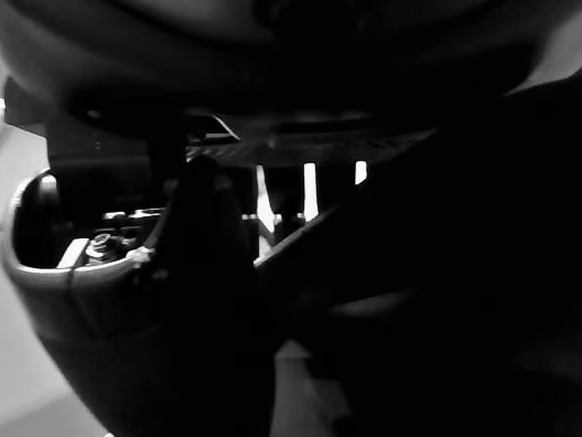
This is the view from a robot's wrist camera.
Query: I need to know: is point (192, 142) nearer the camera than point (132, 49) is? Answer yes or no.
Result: no
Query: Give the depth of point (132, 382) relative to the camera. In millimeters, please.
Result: around 52 millimeters
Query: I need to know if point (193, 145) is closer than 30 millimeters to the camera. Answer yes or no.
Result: no
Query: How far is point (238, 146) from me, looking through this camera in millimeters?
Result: around 73 millimeters
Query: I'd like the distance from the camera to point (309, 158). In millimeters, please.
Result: around 79 millimeters
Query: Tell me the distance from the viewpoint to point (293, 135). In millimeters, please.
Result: around 66 millimeters
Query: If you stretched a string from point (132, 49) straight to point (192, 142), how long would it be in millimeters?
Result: around 24 millimeters
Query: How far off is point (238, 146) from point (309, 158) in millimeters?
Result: around 17 millimeters
